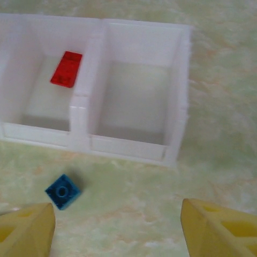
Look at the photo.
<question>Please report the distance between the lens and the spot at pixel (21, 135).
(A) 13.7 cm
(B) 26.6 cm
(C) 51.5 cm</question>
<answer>B</answer>
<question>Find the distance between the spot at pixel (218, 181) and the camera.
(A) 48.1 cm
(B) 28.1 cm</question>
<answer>B</answer>
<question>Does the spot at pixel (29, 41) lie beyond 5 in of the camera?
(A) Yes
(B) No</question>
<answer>A</answer>
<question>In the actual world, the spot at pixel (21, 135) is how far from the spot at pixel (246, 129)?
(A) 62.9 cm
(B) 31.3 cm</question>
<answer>B</answer>
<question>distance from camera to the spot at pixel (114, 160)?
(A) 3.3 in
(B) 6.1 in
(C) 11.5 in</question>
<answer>C</answer>
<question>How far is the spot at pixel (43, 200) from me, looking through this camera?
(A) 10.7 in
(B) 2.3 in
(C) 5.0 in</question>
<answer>A</answer>
